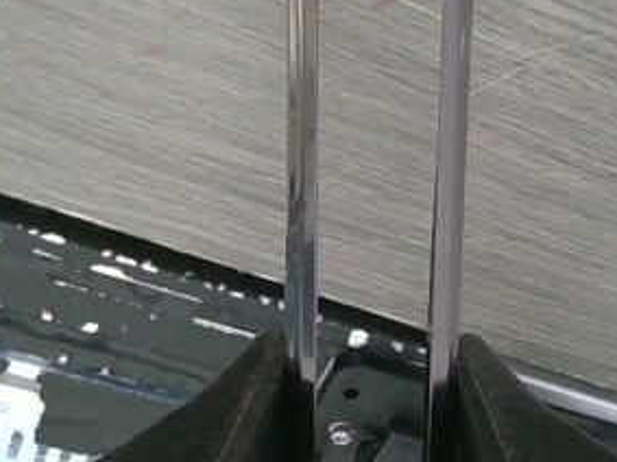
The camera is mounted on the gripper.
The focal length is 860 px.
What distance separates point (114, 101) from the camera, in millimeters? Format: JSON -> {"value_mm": 279}
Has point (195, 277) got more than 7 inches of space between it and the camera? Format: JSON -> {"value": true}
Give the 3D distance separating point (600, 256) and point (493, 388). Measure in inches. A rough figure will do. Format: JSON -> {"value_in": 9}
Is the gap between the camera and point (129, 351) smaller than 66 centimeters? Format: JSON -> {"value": true}
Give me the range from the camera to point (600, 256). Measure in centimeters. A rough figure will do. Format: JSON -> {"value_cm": 31}
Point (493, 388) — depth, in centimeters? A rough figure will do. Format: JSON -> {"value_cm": 11}
